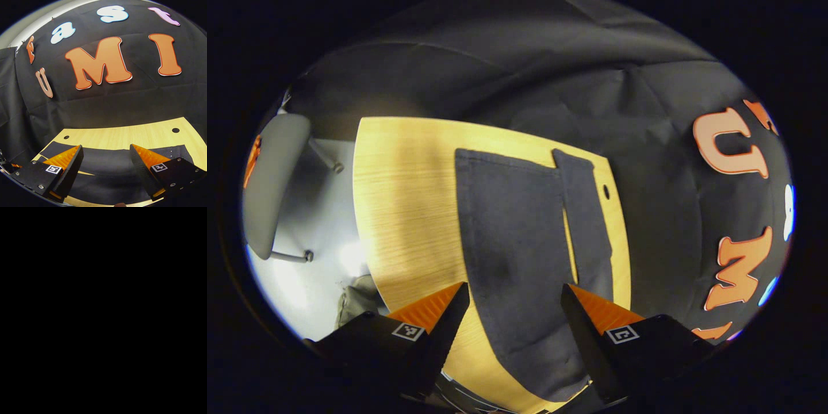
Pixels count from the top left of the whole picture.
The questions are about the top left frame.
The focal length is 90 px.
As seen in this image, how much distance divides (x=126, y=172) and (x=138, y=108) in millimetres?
421

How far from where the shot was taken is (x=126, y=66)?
1.426ft

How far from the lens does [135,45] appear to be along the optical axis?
14.25 inches

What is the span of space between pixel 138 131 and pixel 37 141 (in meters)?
1.10

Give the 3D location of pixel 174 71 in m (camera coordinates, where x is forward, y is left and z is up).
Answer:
(0.375, -0.401, 0.209)

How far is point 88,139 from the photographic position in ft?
1.96

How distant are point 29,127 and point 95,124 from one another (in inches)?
31.18

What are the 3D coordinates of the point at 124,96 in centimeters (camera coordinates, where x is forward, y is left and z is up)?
(52.3, -12.5, 4.9)

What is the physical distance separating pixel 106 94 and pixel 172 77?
424 millimetres

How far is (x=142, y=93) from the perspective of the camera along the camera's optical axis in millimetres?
492

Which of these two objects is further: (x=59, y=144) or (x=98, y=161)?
(x=59, y=144)

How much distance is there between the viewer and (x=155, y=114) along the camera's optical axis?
546 millimetres

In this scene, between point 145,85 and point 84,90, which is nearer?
point 145,85

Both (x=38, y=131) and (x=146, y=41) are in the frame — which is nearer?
(x=146, y=41)

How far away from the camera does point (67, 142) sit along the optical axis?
607mm

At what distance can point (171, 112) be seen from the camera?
1.681ft

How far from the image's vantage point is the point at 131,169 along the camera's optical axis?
0.28 metres
